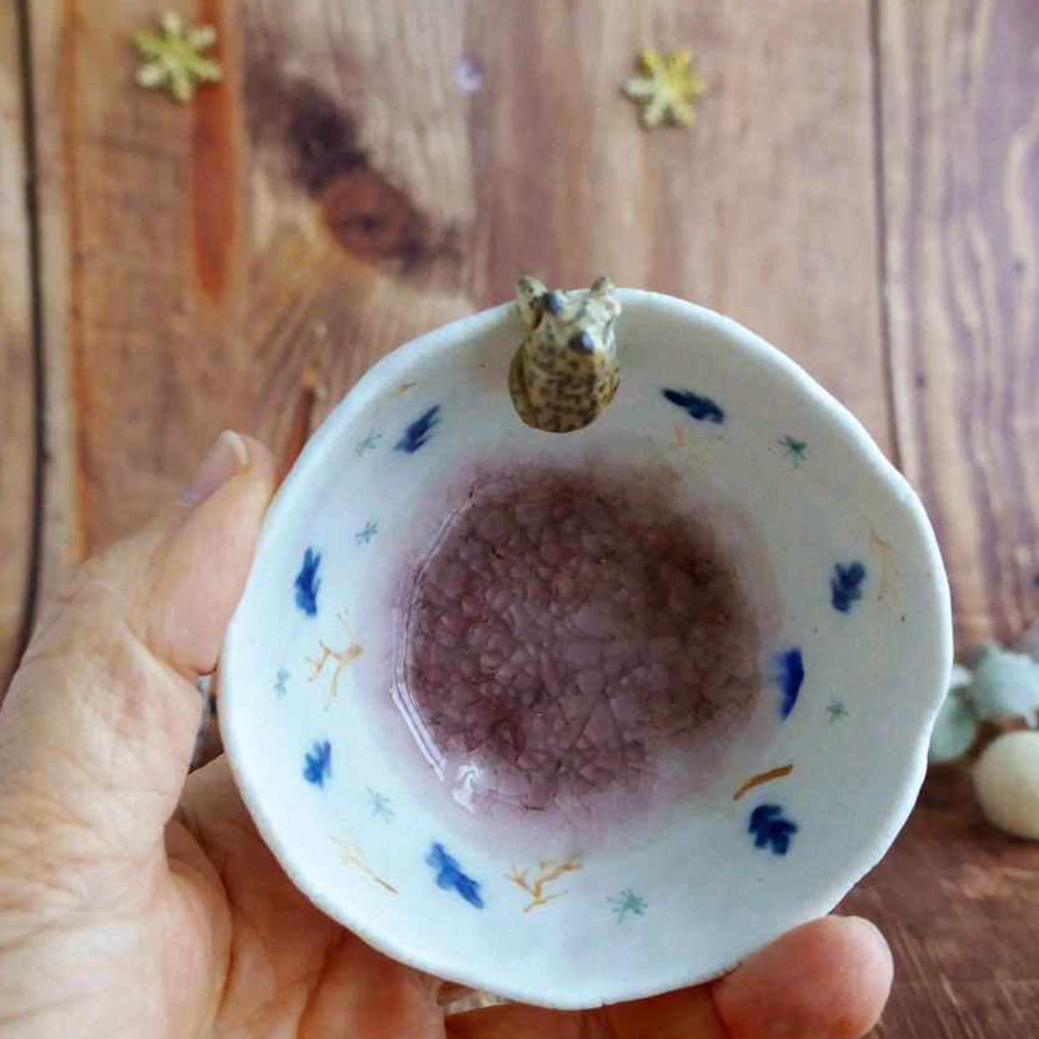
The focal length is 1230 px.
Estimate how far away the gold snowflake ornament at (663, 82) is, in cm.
54.5
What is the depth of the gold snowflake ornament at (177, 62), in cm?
54.5
